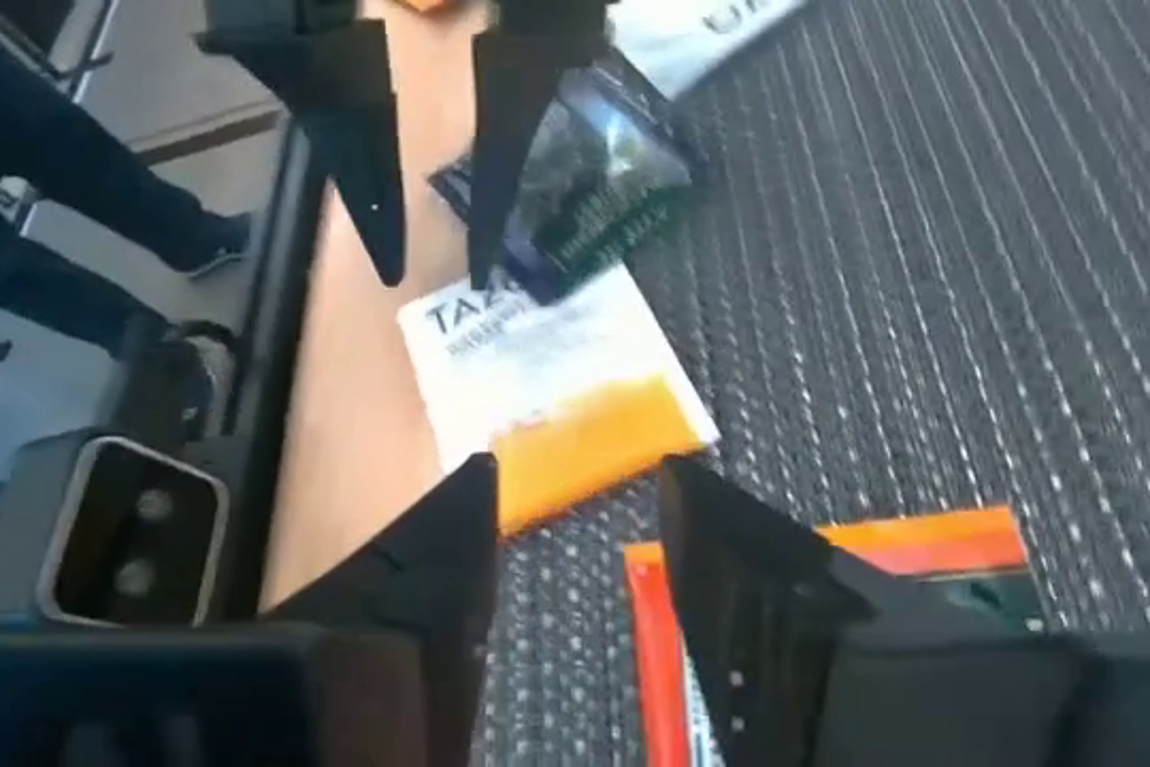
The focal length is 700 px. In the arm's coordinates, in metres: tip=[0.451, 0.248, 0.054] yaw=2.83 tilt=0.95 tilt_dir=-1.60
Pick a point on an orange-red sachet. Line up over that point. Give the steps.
Orange-red sachet: pixel (931, 546)
Spot straight below the gripper: (658, 584)
Offset right in the image ≈ 0.056 m
Offset up in the image ≈ 0.003 m
Image right, in the arm's axes = (cos(yaw), sin(yaw)) = (cos(2.83), sin(2.83)) = (-0.952, 0.307)
Image up, in the arm's axes = (-sin(yaw), cos(yaw)) = (-0.307, -0.952)
Move = offset right × image right + offset up × image up = 0.056 × (-0.952, 0.307) + 0.003 × (-0.307, -0.952) = (-0.054, 0.014) m
New position = tip + move = (0.451, 0.248) + (-0.054, 0.014) = (0.397, 0.262) m
Distance to move = √((-0.054)² + 0.014²) = 0.056 m
Lined up to begin with (within 0.02 m)? 0.056 ≥ 0.02, so no
